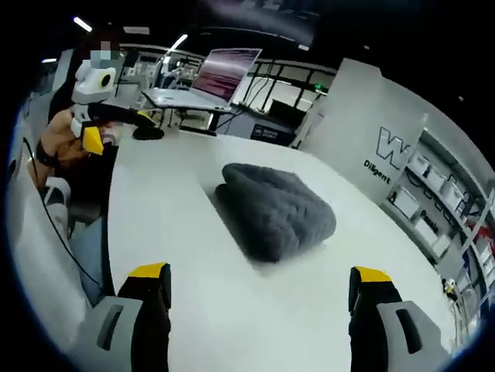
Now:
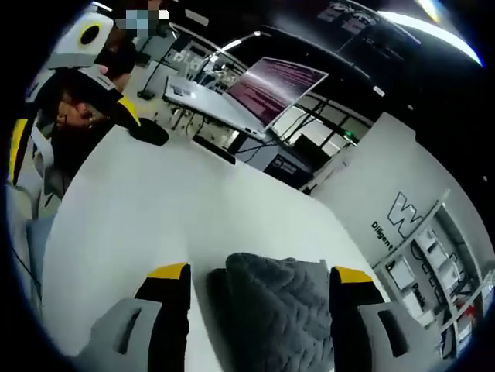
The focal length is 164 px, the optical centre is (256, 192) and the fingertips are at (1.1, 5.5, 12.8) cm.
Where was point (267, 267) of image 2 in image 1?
[249, 168]
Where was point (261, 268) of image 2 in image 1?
[246, 169]
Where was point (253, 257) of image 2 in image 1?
[238, 165]
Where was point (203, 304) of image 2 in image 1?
[217, 204]
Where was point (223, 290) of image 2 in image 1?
[226, 192]
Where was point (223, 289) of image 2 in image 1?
[227, 191]
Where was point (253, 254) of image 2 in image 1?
[237, 164]
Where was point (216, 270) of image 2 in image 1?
[220, 184]
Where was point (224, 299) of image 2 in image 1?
[229, 198]
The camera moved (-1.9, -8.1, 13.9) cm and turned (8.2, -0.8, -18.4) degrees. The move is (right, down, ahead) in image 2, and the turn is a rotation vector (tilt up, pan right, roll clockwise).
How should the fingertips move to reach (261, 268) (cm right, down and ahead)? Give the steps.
Match in image 1: (246, 169)
Lens distortion: too large to triangulate
Estimated depth: about 15.1 cm
Right of the camera: about 0.5 cm
Down from the camera: about 7.5 cm
Offset = (right, down, depth) - fingertips = (0.5, 7.5, 15.1) - (1.1, 5.5, 12.8) = (-0.6, 2.0, 2.3) cm
Would closing now pinch that exact spot? no
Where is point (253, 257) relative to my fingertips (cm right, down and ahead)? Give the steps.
Match in image 1: (238, 165)
Lens distortion: too large to triangulate
Estimated depth: about 15.4 cm
Right of the camera: about -0.3 cm
Down from the camera: about 6.4 cm
Offset = (right, down, depth) - fingertips = (-0.3, 6.4, 15.4) - (1.1, 5.5, 12.8) = (-1.4, 0.9, 2.6) cm
Would closing now pinch that exact spot? no
